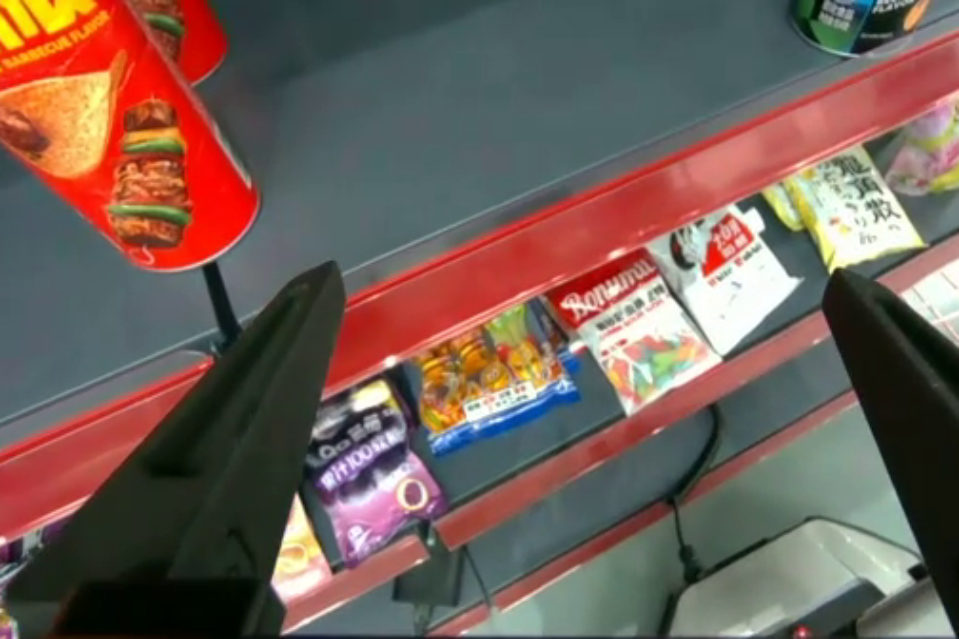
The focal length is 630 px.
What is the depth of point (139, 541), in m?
0.066
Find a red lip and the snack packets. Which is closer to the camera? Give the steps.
Red lip: pixel (564, 229), depth ≈ 29.4 cm
Snack packets: pixel (638, 343), depth ≈ 67.9 cm
Comparison: 29.4 < 67.9
Closer: red lip
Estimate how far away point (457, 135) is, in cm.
31.2
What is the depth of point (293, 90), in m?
0.334
